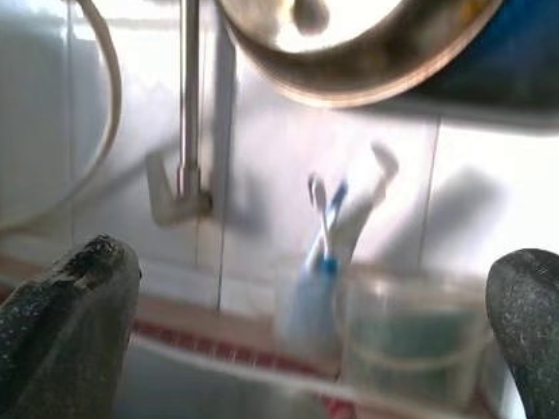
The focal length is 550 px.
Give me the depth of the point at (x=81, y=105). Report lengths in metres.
0.566 metres.
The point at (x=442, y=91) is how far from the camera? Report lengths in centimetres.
40.2 centimetres.
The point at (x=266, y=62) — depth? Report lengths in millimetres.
442 millimetres.
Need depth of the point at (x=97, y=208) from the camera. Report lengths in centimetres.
58.0 centimetres.
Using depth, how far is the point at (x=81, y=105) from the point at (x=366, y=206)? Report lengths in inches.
13.2 inches.
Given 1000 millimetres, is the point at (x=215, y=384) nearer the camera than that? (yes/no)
Yes.
